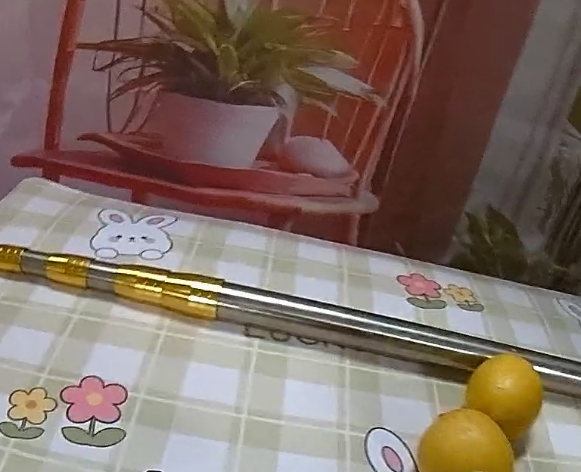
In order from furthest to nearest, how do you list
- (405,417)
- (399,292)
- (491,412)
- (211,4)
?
(211,4)
(399,292)
(405,417)
(491,412)

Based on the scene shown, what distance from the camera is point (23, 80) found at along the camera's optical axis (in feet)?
2.024

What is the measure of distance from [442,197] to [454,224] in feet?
0.147

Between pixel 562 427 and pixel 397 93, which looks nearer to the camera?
pixel 562 427

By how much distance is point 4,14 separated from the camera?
0.569 metres

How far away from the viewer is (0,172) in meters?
0.671

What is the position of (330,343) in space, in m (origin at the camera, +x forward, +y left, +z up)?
(0.406, -0.029, -0.078)

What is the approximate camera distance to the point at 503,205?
2.388 feet

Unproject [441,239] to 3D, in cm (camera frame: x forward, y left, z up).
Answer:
(75.9, -20.5, -0.1)

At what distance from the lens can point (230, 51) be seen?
620 mm

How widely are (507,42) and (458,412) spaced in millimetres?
484

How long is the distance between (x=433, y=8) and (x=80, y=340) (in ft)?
1.652

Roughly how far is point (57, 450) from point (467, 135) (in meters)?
0.584

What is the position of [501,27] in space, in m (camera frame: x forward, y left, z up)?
(0.603, -0.239, 0.255)

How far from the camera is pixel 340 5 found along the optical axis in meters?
0.595

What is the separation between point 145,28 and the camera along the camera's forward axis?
599 millimetres

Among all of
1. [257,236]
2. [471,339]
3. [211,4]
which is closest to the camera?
[471,339]

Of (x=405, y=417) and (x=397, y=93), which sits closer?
(x=405, y=417)

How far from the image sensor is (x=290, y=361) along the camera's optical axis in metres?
0.388

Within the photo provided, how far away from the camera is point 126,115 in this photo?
2.145ft

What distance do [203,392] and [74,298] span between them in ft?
0.432

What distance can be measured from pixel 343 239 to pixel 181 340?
40.1cm

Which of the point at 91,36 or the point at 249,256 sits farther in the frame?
the point at 91,36
